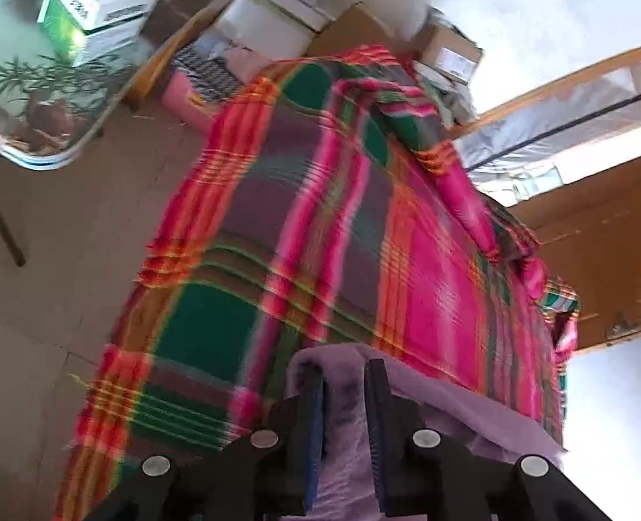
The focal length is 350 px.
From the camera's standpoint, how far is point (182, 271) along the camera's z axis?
14.4 centimetres

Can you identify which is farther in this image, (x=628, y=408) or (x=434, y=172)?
(x=628, y=408)

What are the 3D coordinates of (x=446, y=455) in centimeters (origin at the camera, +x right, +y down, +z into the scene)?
(2.7, 4.2, 6.5)

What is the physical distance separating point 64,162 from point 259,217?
186 mm

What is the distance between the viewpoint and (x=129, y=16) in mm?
219

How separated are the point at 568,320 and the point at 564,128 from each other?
4.633 feet

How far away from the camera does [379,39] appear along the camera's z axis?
0.873 meters

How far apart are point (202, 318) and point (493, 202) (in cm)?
43.9

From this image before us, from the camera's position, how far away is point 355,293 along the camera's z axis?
192 millimetres

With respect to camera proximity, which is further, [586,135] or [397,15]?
[586,135]

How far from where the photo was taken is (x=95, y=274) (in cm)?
67.2

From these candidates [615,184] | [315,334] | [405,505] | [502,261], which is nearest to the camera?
[405,505]

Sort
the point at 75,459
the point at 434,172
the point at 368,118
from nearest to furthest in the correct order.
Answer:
1. the point at 75,459
2. the point at 368,118
3. the point at 434,172

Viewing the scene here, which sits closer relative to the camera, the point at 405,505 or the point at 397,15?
the point at 405,505

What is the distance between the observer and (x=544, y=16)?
0.827 metres

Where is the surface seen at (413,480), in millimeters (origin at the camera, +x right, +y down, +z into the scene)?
(19, 48, 64)

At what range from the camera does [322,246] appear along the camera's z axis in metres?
0.183

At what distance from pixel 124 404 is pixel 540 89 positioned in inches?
59.44

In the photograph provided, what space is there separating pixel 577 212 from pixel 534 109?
23.48 inches

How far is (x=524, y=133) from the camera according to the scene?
1515 millimetres

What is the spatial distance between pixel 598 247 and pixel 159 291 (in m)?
1.813

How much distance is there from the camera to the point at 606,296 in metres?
1.150

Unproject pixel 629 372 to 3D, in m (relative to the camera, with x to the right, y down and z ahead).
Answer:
(1.387, 0.491, 1.079)
